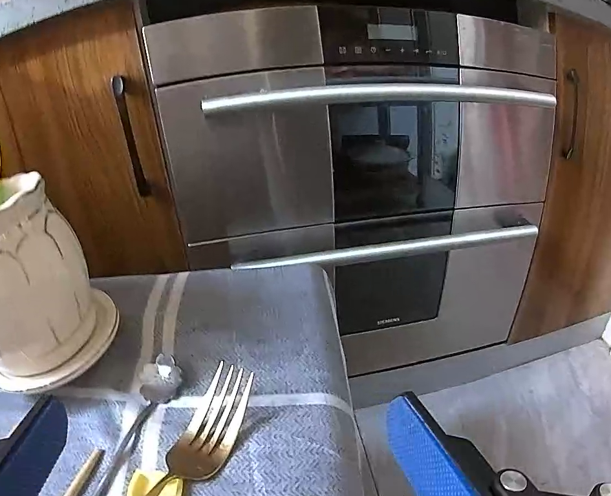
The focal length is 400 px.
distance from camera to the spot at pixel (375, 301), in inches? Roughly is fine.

Its depth is about 25 inches.

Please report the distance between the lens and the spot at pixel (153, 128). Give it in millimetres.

433 millimetres, roughly.

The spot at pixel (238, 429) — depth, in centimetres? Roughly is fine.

Its depth is about 18 centimetres.

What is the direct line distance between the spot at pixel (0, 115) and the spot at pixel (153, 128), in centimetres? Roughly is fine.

approx 20 centimetres

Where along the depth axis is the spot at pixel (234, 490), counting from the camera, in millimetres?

Approximately 148 millimetres.

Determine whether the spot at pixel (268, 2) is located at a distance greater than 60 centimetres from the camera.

No.

